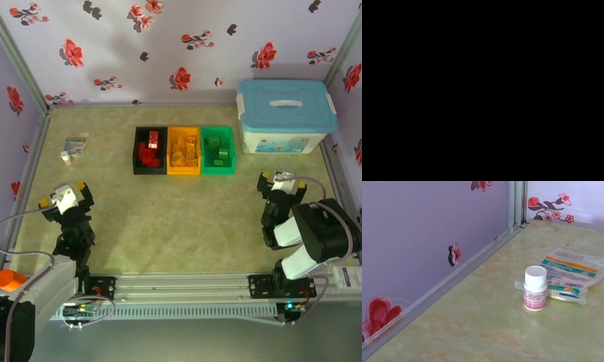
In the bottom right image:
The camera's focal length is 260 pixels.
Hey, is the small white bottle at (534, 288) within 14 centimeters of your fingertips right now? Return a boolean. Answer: False
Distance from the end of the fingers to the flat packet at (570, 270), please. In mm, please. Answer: Distance is 322 millimeters.
